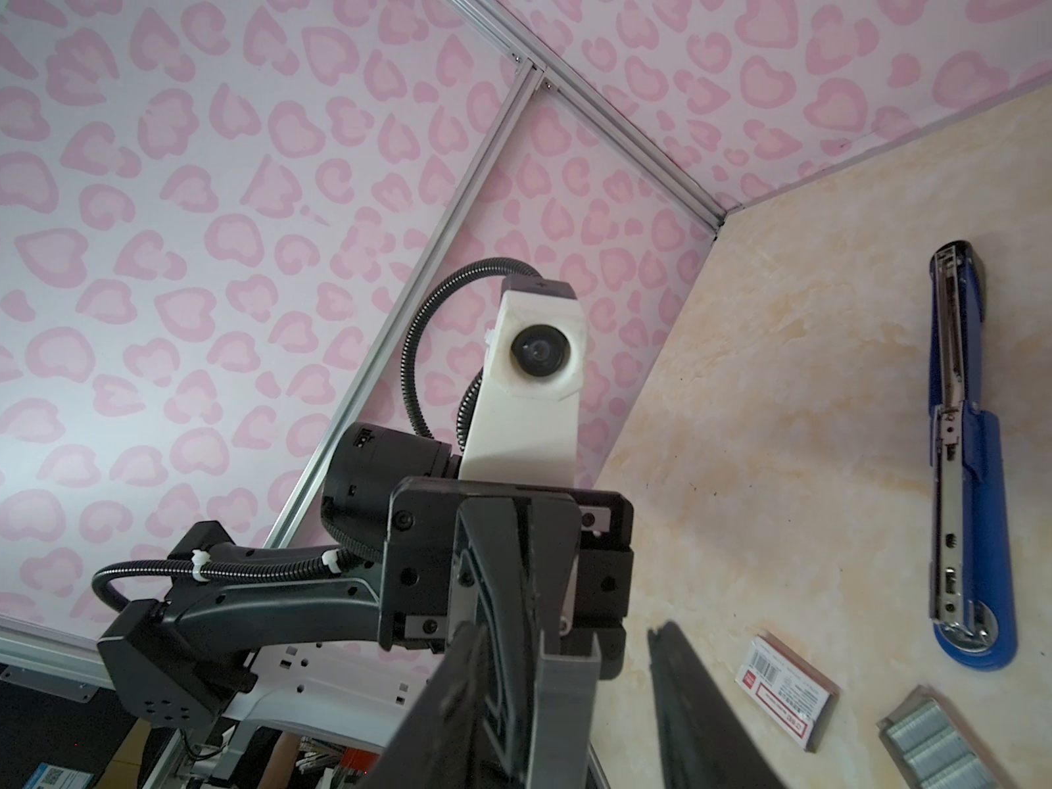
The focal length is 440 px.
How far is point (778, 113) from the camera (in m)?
0.58
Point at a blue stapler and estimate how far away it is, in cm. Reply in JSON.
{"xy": [970, 603], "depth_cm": 25.1}
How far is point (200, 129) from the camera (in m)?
0.60
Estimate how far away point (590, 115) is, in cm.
73.0
